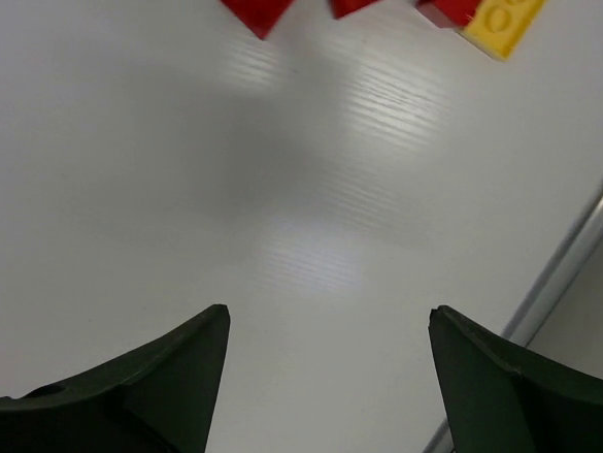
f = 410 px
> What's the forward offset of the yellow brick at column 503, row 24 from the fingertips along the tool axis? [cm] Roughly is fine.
16 centimeters in the pointing direction.
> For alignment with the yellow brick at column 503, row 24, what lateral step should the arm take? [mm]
It's 97 millimeters right.
